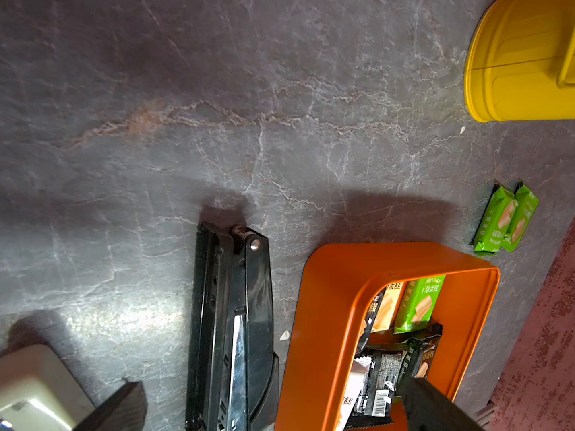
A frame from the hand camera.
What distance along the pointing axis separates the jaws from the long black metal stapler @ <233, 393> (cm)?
5
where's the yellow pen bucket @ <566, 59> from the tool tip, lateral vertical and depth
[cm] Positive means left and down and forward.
(-19, -11, 14)
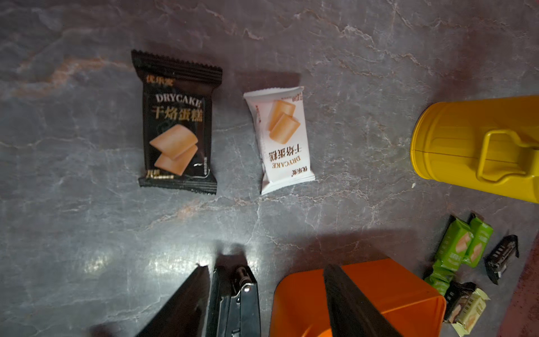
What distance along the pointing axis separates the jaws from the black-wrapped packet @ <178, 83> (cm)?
7
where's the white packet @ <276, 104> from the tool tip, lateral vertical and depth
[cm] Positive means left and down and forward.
(-1, -6, 9)
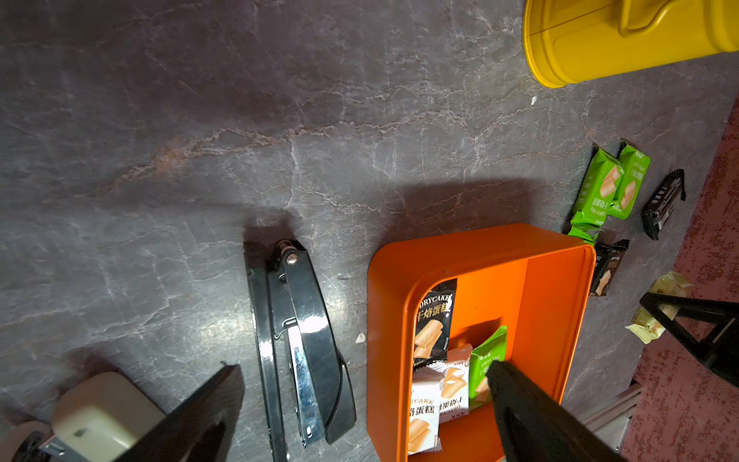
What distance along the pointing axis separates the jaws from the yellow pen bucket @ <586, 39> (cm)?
14
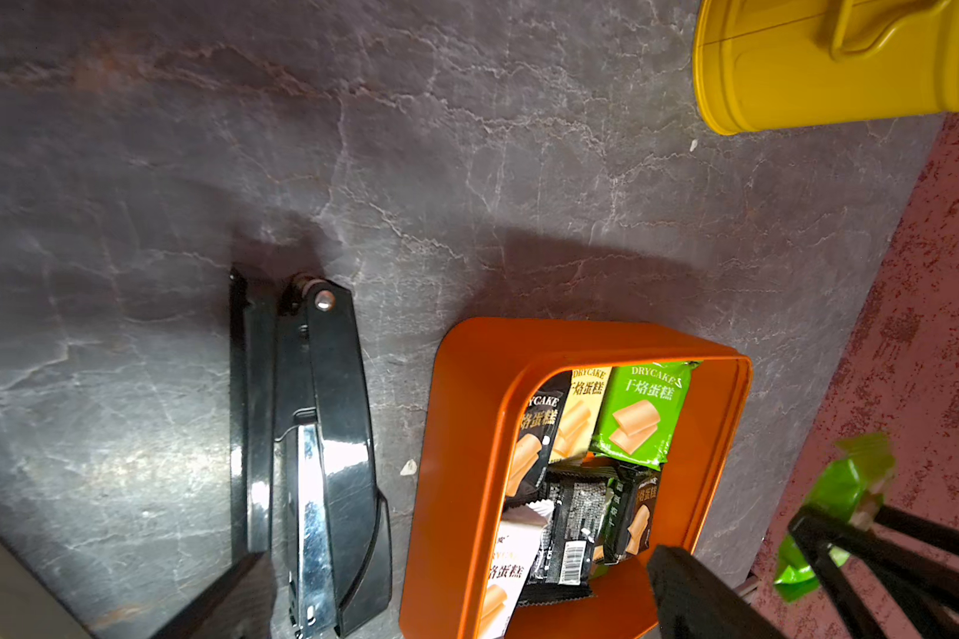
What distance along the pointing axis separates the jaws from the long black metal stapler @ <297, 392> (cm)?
5
